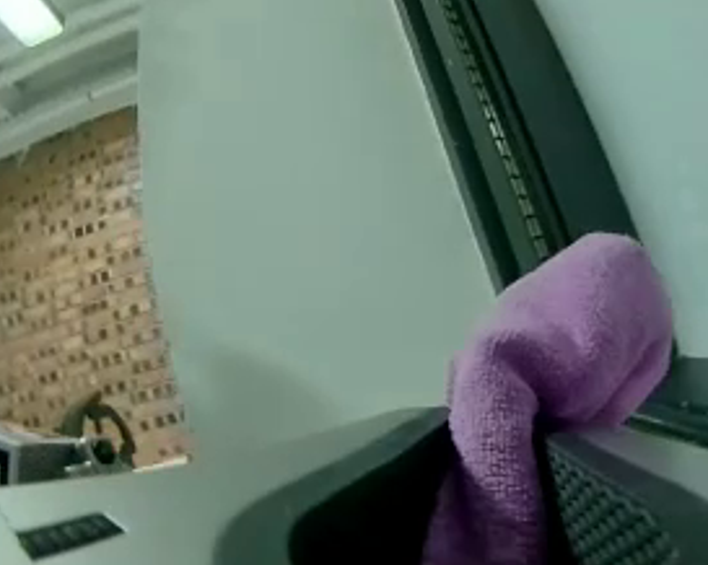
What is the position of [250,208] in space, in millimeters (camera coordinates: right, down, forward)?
(-97, -65, 374)

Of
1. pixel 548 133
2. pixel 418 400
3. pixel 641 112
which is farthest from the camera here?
pixel 418 400

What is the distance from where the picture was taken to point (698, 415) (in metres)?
0.156

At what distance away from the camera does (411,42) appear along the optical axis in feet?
1.130

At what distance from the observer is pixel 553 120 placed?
244 millimetres

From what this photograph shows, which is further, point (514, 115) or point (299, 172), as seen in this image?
point (299, 172)

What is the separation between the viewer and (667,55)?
0.145 m

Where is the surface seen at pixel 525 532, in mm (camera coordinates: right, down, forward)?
(41, 71, 94)

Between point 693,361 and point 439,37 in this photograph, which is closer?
point 693,361

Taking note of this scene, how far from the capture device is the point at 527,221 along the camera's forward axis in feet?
0.830

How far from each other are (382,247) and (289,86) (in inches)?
7.39

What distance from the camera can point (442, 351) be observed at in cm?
33.6

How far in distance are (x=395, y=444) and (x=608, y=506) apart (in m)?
0.050

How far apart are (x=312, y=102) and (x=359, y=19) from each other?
10.7 centimetres

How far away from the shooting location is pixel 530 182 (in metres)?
0.251

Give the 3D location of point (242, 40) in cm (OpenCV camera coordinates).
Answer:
(-13.5, -24.8, 39.1)

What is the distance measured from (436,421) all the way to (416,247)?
0.253 meters

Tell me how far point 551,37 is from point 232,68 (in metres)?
0.318

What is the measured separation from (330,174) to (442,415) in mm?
294

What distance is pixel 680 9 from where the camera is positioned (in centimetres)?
12.3

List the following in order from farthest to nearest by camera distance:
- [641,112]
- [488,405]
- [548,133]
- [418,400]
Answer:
[418,400] → [548,133] → [641,112] → [488,405]

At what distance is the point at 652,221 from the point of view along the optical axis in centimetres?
21.3
